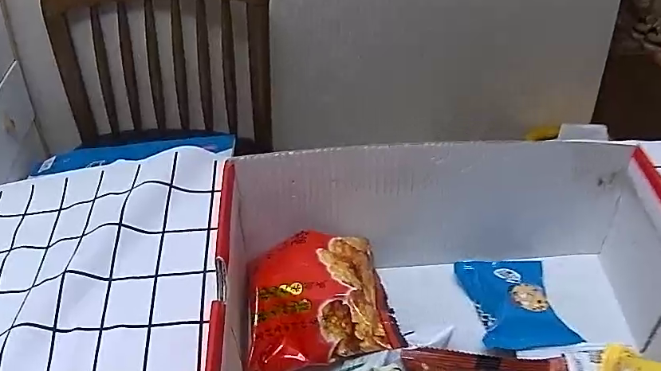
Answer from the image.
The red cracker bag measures 83mm across.
